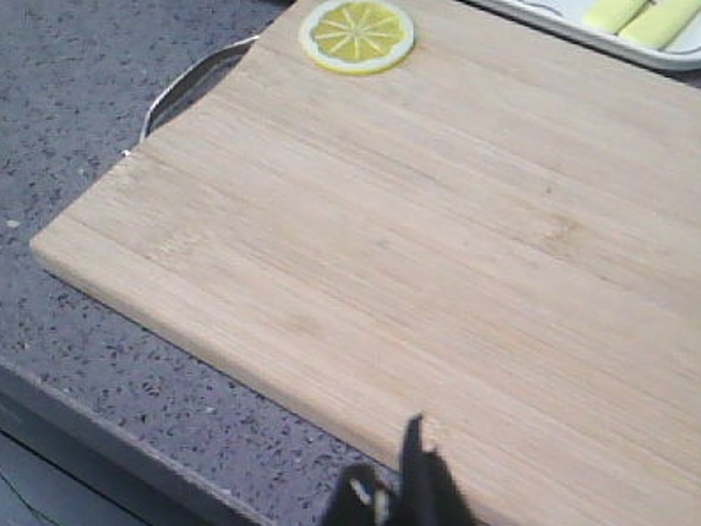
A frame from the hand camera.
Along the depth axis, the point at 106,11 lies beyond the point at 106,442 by 5.7 inches.
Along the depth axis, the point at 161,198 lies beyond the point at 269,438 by 2.1 inches.
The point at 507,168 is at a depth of 15.1 inches.
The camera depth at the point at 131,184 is 15.1 inches.
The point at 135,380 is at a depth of 13.4 inches.
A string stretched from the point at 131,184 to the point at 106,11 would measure 5.9 inches.
